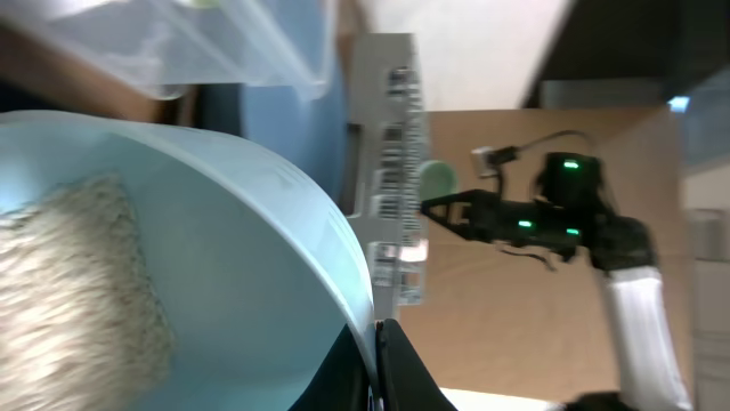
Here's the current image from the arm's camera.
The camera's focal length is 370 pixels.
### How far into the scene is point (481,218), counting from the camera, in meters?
Relative to the camera, point (481,218) sits at a depth of 0.468 m.

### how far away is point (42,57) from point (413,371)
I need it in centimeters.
The vector from point (413,371) to point (42,57) has a length of 19.6 cm.

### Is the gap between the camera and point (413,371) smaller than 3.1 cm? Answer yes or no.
no

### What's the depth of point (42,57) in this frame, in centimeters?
Point (42,57) sits 15.6 cm from the camera.

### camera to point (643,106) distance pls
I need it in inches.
The distance between the lens and point (643,106) is 41.1 in.

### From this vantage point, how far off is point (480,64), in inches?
In this image, the depth of point (480,64) is roughly 34.1 in.

